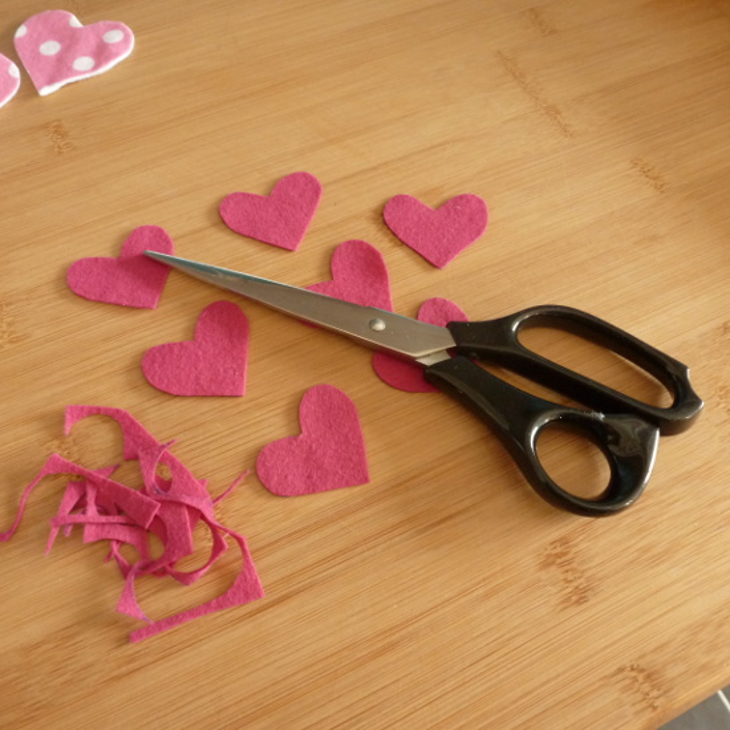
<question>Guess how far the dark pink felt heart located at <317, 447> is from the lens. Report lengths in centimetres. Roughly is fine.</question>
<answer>Close to 47 centimetres.</answer>
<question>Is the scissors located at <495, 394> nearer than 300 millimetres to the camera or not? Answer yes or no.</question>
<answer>No</answer>
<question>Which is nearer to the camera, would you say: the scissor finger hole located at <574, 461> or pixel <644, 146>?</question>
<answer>It looks like the scissor finger hole located at <574, 461> is nearer.</answer>
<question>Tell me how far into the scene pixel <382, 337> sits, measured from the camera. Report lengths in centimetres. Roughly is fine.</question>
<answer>Its depth is about 48 centimetres.</answer>
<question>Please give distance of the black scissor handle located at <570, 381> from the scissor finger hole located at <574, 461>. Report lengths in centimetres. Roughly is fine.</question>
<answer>About 3 centimetres, straight-line.</answer>
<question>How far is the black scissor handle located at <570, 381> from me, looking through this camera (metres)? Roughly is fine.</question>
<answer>0.47 metres from the camera.</answer>
